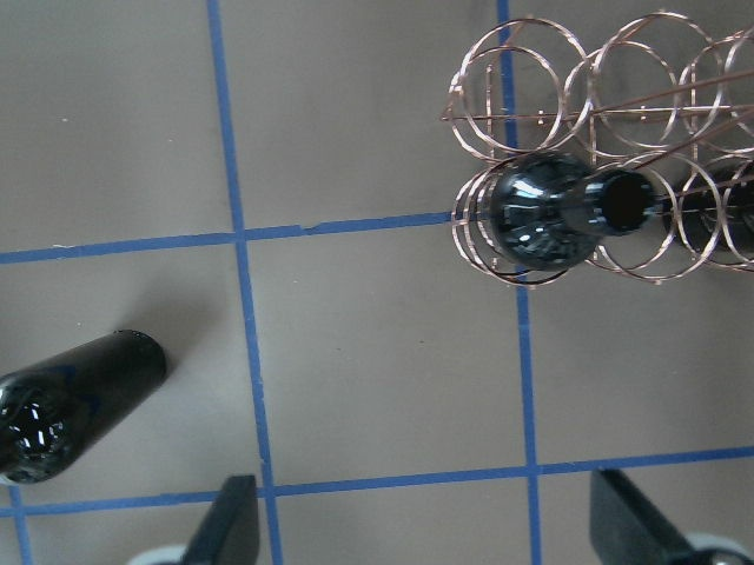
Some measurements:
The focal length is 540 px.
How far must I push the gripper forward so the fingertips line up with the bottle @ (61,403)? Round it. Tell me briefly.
18 cm or so.
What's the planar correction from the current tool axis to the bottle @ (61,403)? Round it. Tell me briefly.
Move the gripper 21 cm left and 3 cm down.
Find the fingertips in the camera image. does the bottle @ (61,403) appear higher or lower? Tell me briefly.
The bottle @ (61,403) is higher in the camera image.
